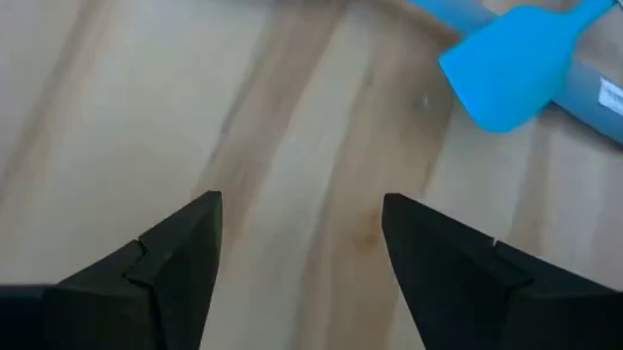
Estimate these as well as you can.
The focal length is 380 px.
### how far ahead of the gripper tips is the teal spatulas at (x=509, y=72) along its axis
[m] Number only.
0.04

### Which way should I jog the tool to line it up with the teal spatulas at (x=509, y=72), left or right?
right

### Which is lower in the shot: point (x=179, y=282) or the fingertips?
point (x=179, y=282)

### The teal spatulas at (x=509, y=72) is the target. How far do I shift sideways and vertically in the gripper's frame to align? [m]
right by 0.08, up by 0.03

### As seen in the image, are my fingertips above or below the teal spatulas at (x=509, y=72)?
below

